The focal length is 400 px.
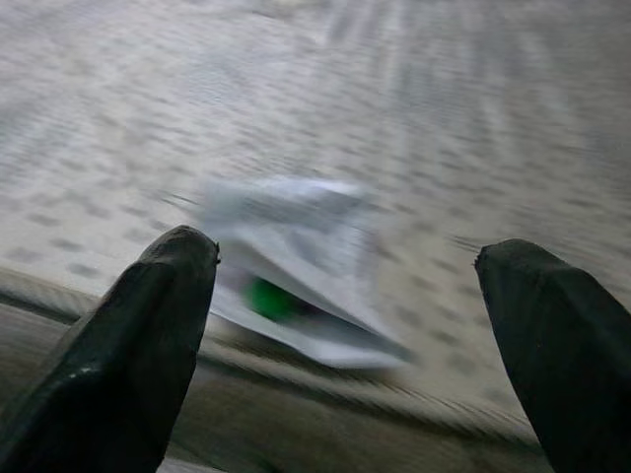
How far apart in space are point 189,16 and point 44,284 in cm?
29.2

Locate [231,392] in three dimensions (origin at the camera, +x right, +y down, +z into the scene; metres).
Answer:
(-0.031, 0.059, 0.151)

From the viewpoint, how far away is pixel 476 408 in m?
0.157

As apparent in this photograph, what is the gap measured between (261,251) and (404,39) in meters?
0.314

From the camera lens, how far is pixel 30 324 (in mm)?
160

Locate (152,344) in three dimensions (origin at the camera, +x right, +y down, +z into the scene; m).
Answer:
(-0.026, 0.017, 0.064)

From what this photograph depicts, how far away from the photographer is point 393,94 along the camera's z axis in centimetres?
31.8

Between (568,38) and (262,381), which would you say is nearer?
(262,381)

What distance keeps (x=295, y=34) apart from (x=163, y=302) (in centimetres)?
35.8

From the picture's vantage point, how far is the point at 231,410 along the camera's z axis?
0.498 ft

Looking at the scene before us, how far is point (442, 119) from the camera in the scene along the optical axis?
11.84 inches

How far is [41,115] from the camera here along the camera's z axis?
9.51 inches

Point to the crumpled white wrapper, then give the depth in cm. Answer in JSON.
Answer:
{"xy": [295, 261], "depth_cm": 18.3}

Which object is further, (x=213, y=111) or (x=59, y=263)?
(x=213, y=111)

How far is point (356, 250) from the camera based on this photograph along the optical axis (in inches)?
7.82

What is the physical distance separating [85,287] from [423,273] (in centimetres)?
15.3

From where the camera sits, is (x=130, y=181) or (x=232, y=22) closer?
(x=130, y=181)

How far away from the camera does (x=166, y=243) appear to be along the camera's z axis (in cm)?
8.6
